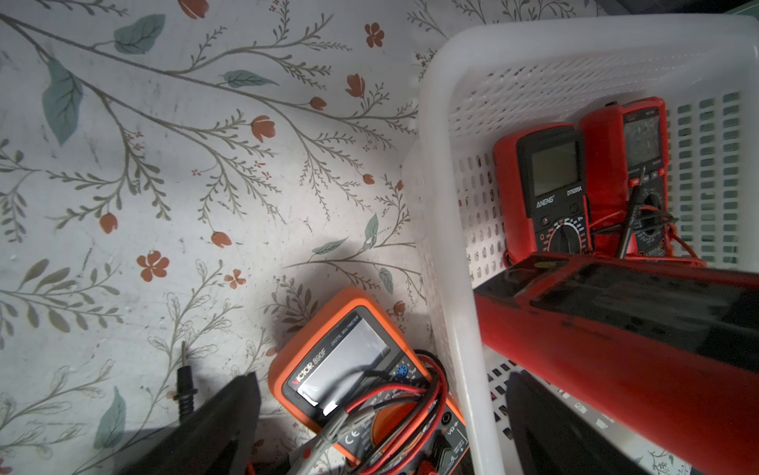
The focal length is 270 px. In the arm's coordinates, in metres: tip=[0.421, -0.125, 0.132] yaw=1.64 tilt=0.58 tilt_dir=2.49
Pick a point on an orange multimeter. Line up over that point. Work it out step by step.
Orange multimeter: at (349, 352)
Spot straight below the gripper: (331, 319)
Gap right in the picture: about 0.012 m
Gap up in the picture: about -0.022 m
Picture right, in the arm's axes = (cos(yaw), sin(yaw)) = (cos(1.64), sin(1.64)) = (-0.069, 0.998)
Picture up, in the arm's axes = (-sin(yaw), cos(yaw)) = (-0.998, -0.069)
Move = gap right * picture right + gap up * picture up = 0.012 * (-0.069, 0.998) + (-0.022) * (-0.998, -0.069) = (0.021, 0.013) m
Target = tip + move = (0.421, -0.125) + (0.021, 0.013) = (0.442, -0.112) m
Length of the move = sqrt(0.021^2 + 0.013^2) = 0.025 m
Lined up already (within 0.02 m)? 0.025 >= 0.02, so no
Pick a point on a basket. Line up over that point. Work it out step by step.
Basket: at (510, 76)
Spot straight below the gripper: (331, 319)
Gap right in the picture: about 0.084 m
Gap up in the picture: about 0.126 m
Picture right, in the arm's axes = (cos(yaw), sin(yaw)) = (cos(1.64), sin(1.64)) = (-0.069, 0.998)
Picture up, in the arm's axes = (-sin(yaw), cos(yaw)) = (-0.998, -0.069)
Move = gap right * picture right + gap up * picture up = 0.084 * (-0.069, 0.998) + 0.126 * (-0.998, -0.069) = (-0.132, 0.075) m
Target = tip + move = (0.421, -0.125) + (-0.132, 0.075) = (0.289, -0.050) m
Length of the move = sqrt((-0.132)^2 + 0.075^2) = 0.152 m
Lined up already (within 0.02 m)? 0.152 >= 0.02, so no
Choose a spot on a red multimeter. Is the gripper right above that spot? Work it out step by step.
Red multimeter: at (539, 155)
Spot straight below the gripper: (331, 319)
Gap right in the picture: about 0.176 m
Gap up in the picture: about 0.107 m
Picture right, in the arm's axes = (cos(yaw), sin(yaw)) = (cos(1.64), sin(1.64)) = (-0.069, 0.998)
Picture up, in the arm's axes = (-sin(yaw), cos(yaw)) = (-0.998, -0.069)
Move = gap right * picture right + gap up * picture up = 0.176 * (-0.069, 0.998) + 0.107 * (-0.998, -0.069) = (-0.119, 0.168) m
Target = tip + move = (0.421, -0.125) + (-0.119, 0.168) = (0.302, 0.043) m
Length of the move = sqrt((-0.119)^2 + 0.168^2) = 0.206 m
Lined up (within 0.02 m)? 0.206 >= 0.02, so no
